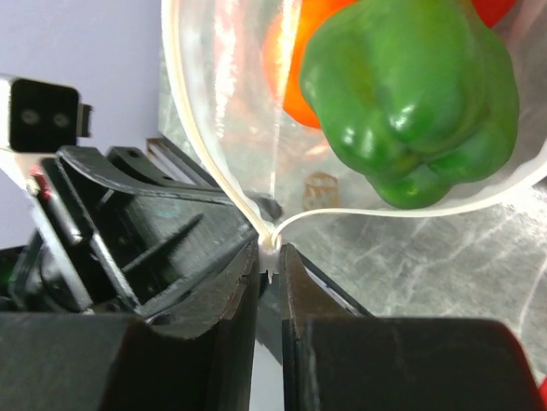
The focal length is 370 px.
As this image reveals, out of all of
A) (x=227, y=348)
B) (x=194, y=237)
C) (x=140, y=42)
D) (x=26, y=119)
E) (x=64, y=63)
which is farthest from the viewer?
(x=140, y=42)

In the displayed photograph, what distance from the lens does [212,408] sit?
0.069 m

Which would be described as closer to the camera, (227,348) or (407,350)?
(407,350)

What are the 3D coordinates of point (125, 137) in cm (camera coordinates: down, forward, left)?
(-12.0, 64.9, 26.1)

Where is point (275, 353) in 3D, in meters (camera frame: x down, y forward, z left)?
(0.173, 0.427, -0.003)

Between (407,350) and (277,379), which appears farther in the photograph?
(277,379)

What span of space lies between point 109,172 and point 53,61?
1.520 feet

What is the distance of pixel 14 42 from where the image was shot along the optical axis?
506 mm

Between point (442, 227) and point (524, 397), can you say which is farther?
point (442, 227)

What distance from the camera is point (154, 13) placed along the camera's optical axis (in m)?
0.584

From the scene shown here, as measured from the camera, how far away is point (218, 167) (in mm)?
150

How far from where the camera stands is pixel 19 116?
20.8 centimetres

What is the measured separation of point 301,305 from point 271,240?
0.063 meters

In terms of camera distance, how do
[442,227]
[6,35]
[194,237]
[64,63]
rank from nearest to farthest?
1. [194,237]
2. [442,227]
3. [6,35]
4. [64,63]

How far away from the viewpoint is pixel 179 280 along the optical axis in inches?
6.87

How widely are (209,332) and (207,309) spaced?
0.019 m

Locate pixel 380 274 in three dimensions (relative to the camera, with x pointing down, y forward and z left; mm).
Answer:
(55, 291, -85)

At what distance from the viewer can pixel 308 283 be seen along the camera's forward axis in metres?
0.100

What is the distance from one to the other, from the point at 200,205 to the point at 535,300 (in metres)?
0.193

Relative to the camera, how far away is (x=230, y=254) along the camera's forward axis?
0.165 metres

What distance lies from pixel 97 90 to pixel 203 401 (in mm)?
630

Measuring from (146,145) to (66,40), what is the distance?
0.207 meters

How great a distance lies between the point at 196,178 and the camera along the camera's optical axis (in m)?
0.542
